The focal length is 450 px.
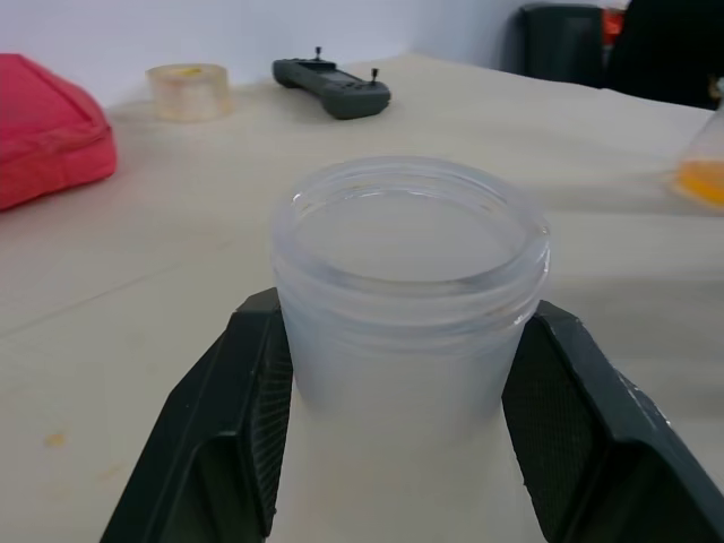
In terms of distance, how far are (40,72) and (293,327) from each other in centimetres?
53.5

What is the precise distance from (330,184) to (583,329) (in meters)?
0.053

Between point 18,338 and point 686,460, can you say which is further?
point 18,338

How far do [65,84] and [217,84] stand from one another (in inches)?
7.15

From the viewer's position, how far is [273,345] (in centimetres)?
6.9

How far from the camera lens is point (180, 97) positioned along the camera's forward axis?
1.816ft

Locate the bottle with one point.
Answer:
[407, 294]

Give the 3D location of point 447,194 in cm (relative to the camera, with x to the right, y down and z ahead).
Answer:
(1.7, -1.6, 9.0)

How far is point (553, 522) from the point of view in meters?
0.067

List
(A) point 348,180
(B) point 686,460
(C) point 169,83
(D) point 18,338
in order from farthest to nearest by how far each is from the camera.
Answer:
1. (C) point 169,83
2. (D) point 18,338
3. (A) point 348,180
4. (B) point 686,460

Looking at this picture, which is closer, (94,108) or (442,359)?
(442,359)

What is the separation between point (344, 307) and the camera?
2.54 inches

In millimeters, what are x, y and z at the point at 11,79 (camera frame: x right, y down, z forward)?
(-338, -188, 424)

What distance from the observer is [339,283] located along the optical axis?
0.065 m

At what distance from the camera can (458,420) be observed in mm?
77

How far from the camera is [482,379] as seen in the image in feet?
0.236

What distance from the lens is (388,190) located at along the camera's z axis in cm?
9.0

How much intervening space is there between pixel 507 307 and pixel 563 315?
12 mm
